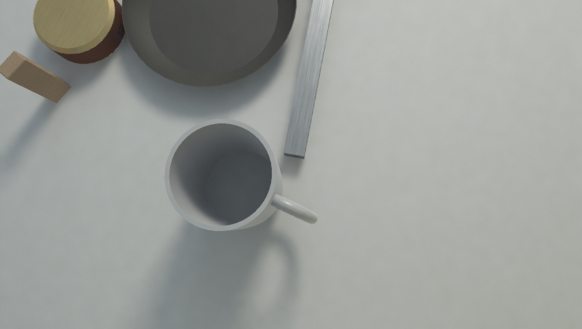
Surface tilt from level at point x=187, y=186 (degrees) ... 89
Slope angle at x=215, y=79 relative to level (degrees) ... 43
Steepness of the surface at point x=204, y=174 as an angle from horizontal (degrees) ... 87
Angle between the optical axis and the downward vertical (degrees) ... 9
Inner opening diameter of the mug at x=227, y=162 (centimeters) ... 7.8
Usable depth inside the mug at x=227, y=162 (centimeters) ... 10.5
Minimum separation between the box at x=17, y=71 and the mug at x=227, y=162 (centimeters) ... 17.3
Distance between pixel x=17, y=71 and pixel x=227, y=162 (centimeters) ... 20.4
